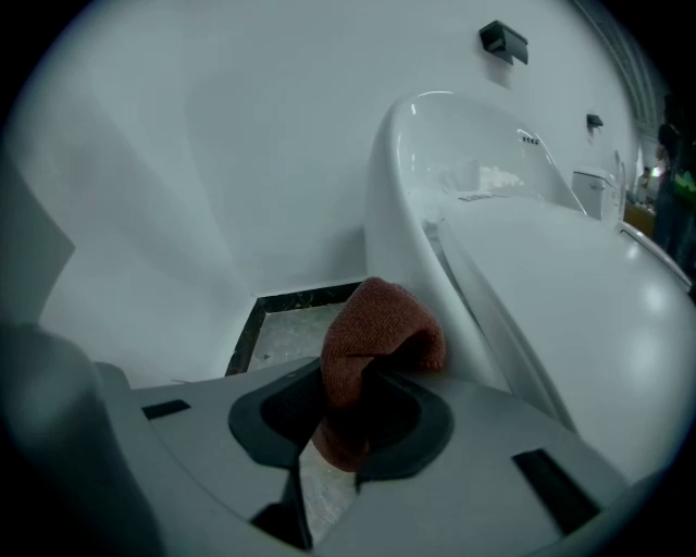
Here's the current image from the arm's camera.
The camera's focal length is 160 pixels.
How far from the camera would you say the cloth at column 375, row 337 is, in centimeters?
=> 7.8 cm.
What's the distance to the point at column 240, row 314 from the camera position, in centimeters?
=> 55.2 cm.
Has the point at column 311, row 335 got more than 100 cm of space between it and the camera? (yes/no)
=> No.
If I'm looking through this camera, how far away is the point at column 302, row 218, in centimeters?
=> 51.0 cm.
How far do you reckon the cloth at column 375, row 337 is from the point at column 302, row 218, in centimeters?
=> 51.4 cm.
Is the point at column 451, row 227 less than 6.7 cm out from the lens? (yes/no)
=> No.
